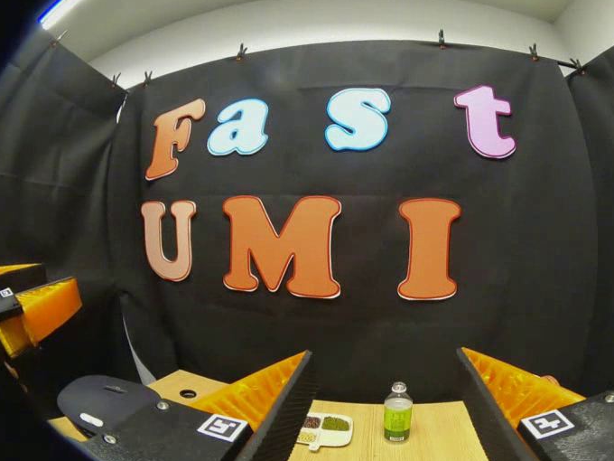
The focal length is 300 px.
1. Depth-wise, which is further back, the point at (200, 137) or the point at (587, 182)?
the point at (200, 137)
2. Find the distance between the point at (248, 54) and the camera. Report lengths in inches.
~37.7 inches
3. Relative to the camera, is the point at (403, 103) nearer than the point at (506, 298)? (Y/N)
N
